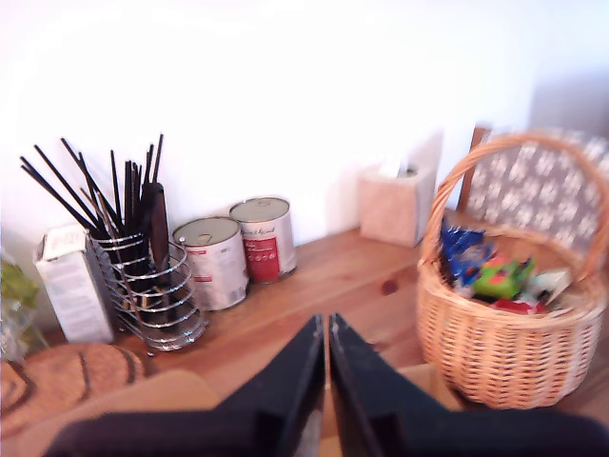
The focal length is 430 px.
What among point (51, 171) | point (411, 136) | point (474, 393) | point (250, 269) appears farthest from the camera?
point (411, 136)

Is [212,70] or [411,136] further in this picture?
[411,136]

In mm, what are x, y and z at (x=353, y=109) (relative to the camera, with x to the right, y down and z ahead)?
(75, -221, 764)

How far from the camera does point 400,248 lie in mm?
780

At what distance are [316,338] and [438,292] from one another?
344 millimetres

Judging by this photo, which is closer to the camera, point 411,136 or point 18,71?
point 18,71

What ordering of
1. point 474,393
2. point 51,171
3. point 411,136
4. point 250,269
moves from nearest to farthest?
point 474,393, point 51,171, point 250,269, point 411,136

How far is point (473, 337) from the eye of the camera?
0.411 m

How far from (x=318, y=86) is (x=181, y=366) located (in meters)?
0.477

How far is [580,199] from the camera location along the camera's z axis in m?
0.694

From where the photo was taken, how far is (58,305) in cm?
54.3

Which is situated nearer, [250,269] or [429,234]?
[429,234]

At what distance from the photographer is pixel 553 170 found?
0.725 m

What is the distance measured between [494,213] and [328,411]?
0.581 metres

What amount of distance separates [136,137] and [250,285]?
0.279 m

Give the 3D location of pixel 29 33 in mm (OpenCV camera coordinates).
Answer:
(-325, -231, 496)

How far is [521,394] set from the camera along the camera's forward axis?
420mm

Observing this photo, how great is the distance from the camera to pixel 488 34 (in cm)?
86.1

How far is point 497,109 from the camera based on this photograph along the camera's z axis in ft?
3.132

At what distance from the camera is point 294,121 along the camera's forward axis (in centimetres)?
71.3

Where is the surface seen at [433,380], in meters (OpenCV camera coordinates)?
(0.117, 0.140, 0.414)

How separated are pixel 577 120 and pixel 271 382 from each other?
1303 millimetres

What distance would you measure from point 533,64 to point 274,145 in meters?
0.650
